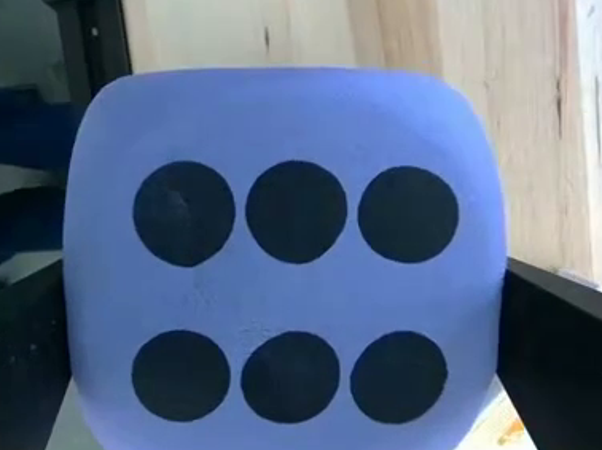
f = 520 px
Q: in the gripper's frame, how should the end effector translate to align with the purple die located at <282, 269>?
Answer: 0.1in to the left and 0.5in up to line up with the purple die located at <282, 269>.
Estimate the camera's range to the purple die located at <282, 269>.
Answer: The depth is 3.4in.
